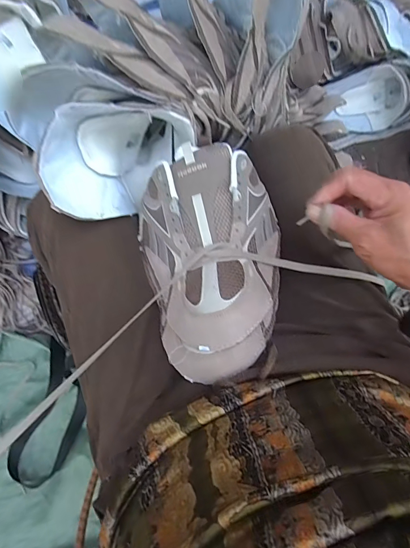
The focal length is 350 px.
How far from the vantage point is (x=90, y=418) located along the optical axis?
0.40 meters

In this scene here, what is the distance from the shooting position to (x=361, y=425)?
0.25 m

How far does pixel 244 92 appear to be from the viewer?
17.83 inches

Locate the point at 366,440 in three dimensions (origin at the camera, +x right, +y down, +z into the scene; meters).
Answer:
(0.109, 0.113, 0.238)

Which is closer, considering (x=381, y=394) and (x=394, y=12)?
(x=381, y=394)

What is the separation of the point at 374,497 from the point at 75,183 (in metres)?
0.37

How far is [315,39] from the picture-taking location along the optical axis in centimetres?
88.9

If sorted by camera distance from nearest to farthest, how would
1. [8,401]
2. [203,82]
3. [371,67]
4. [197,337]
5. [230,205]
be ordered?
[197,337], [230,205], [203,82], [8,401], [371,67]

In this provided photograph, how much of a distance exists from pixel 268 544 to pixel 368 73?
108.1 cm

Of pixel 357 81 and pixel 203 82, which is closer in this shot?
pixel 203 82

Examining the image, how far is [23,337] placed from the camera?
769 mm

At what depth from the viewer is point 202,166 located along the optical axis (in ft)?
1.24

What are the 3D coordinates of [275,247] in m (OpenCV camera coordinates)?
(0.081, -0.030, 0.402)

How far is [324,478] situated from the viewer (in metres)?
0.21

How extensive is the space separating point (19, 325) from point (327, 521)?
2.607 ft

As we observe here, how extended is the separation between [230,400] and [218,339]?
55 mm

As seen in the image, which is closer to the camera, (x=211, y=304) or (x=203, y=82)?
(x=211, y=304)

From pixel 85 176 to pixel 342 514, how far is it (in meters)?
0.37

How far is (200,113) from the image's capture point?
44.2 cm

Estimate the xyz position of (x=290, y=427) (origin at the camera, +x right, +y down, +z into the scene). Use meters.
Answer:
(0.064, 0.115, 0.263)

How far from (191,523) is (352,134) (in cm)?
105.8

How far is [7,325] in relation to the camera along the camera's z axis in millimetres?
796

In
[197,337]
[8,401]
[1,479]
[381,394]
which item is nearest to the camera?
[381,394]
